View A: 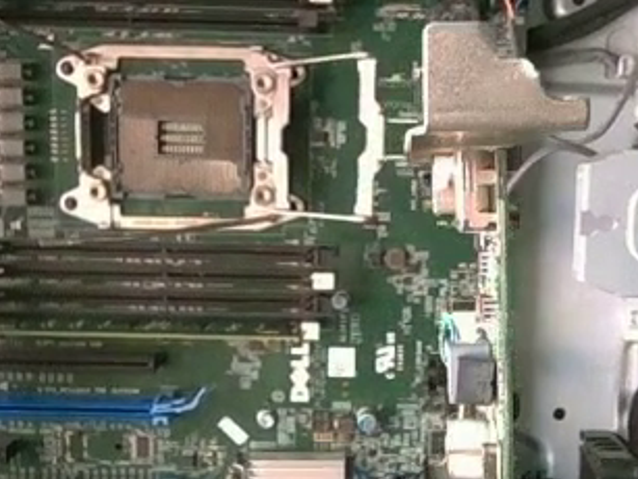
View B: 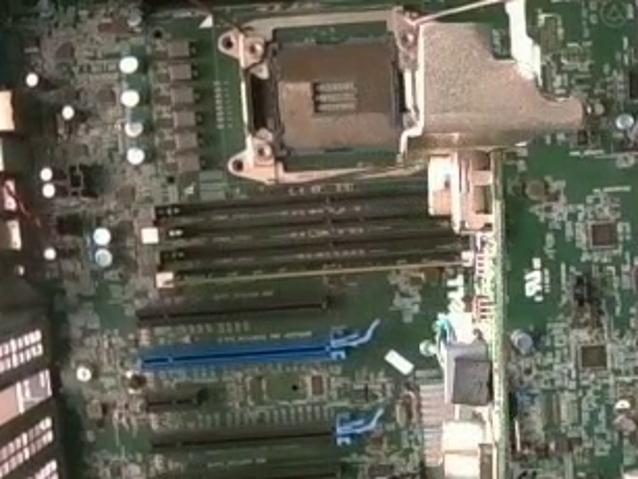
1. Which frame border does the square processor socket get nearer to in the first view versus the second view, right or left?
left
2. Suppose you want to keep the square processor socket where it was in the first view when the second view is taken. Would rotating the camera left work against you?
yes
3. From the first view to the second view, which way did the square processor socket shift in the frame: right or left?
right
